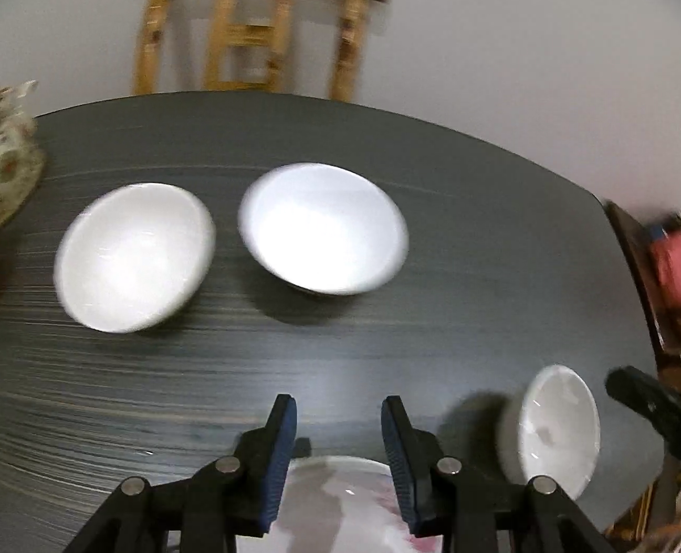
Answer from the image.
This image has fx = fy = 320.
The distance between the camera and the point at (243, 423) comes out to 19.9 centimetres.
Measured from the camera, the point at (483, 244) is 33.7 centimetres away.
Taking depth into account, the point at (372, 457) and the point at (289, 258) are 16.4 centimetres apart.
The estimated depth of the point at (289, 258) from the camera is 24.7 centimetres.
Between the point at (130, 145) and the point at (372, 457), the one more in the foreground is the point at (372, 457).
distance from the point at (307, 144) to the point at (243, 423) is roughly 28.5 centimetres
